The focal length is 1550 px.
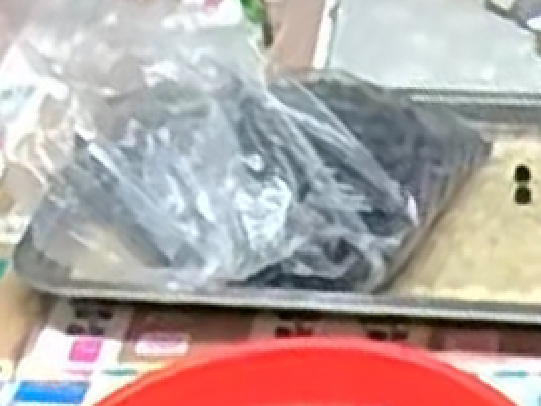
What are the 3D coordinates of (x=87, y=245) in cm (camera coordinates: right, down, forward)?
(-8.7, 2.0, 74.7)

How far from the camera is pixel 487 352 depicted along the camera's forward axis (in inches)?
26.55

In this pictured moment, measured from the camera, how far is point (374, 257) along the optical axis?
2.279 ft

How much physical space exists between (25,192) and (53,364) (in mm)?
136

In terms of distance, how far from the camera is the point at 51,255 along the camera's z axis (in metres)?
0.745

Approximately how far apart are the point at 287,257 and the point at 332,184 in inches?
1.56

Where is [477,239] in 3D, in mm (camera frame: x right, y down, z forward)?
(101, 18, 752)

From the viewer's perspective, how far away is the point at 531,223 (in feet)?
2.482

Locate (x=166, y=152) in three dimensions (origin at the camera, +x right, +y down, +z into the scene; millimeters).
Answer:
(-46, -23, 701)

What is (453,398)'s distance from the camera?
63.6 centimetres

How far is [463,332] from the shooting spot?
68.8cm

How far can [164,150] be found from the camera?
27.61 inches

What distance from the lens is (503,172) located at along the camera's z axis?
794 millimetres

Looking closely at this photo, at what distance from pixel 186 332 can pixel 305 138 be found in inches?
4.11

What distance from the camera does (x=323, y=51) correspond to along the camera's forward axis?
0.944 meters
